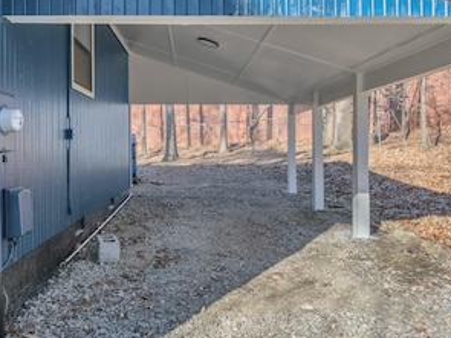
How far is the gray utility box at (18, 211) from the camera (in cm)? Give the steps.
Endpoints: (17, 188), (18, 239)
Physical size: about 36.2 cm
Apparent size = sqrt((18 - 17)^2 + (239 - 188)^2) = 51 px
Focal length: about 470 px
Depth = focal length * physical size / apparent size = 470 * 36.2 / 51 = 333.6 cm
